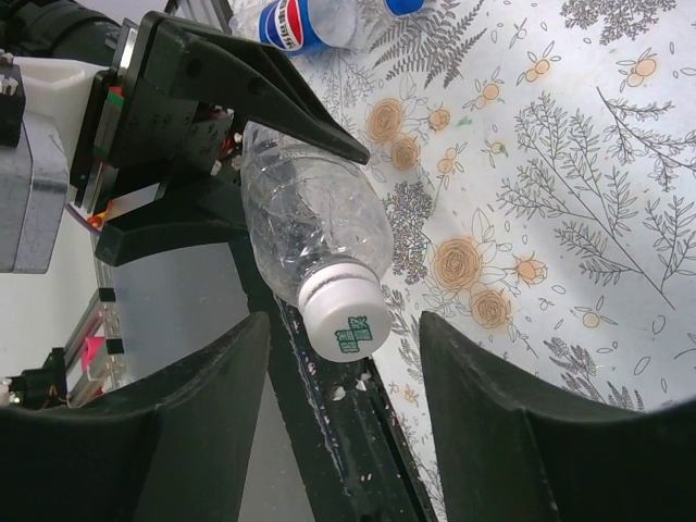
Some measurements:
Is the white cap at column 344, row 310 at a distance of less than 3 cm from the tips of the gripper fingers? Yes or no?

yes

